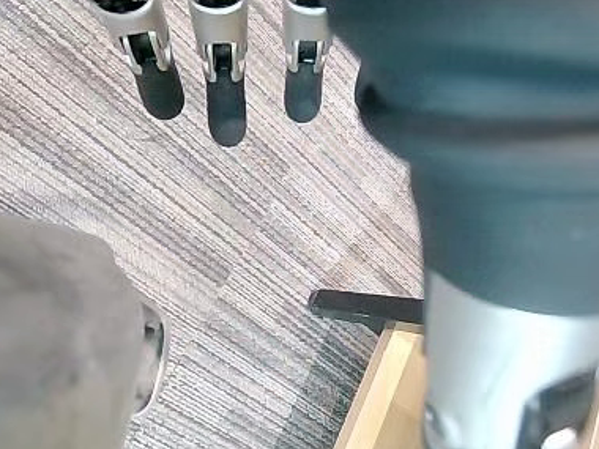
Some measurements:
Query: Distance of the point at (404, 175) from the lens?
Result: 0.60 m.
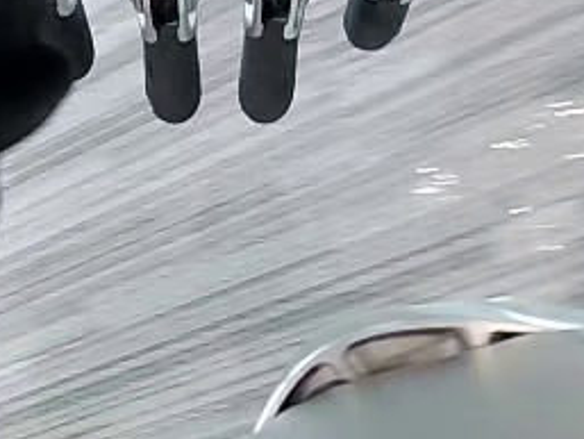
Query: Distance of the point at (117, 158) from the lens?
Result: 0.68 m.
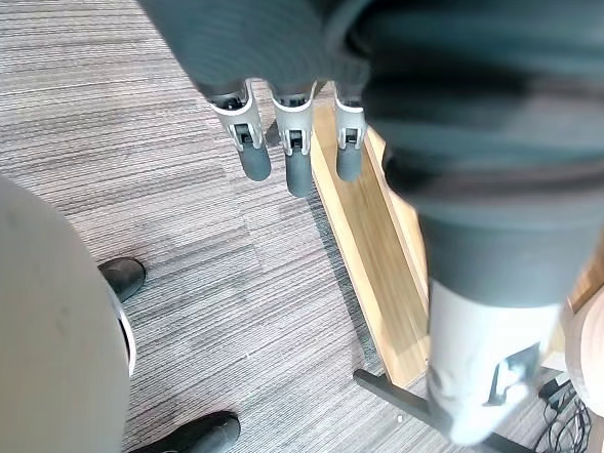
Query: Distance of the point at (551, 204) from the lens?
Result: 0.05 m.
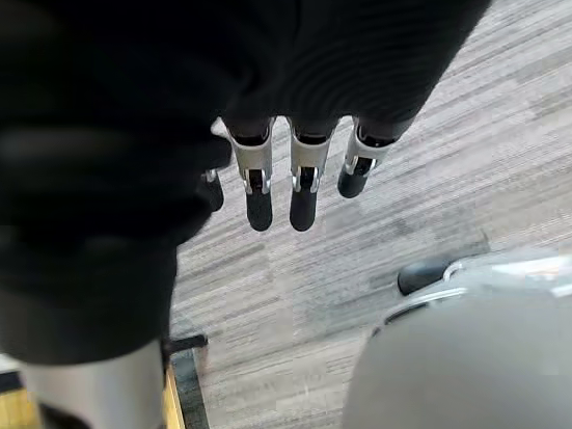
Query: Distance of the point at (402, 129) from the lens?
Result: 0.09 m.
